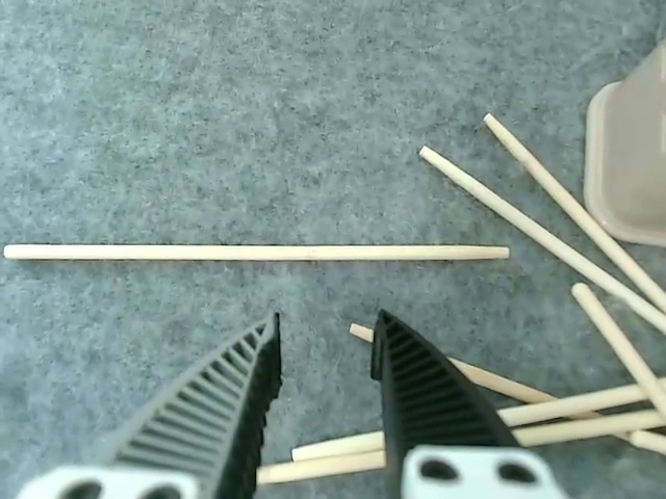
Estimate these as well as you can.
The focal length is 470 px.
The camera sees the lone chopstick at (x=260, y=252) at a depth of 17.3 centimeters.
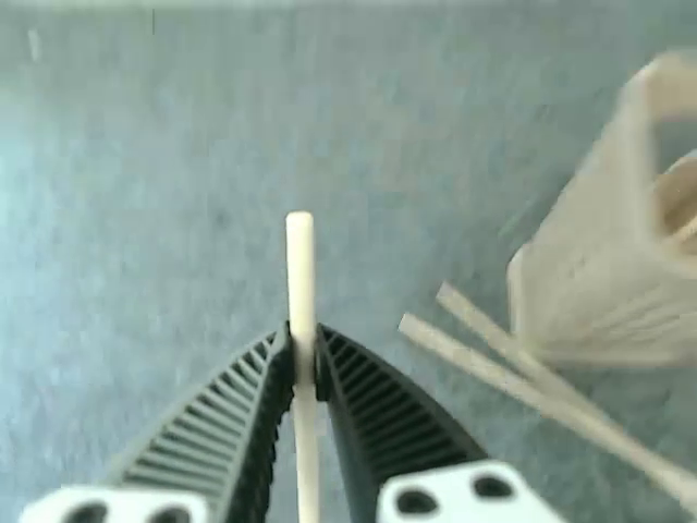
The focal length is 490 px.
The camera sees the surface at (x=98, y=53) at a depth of 41.1 centimeters.
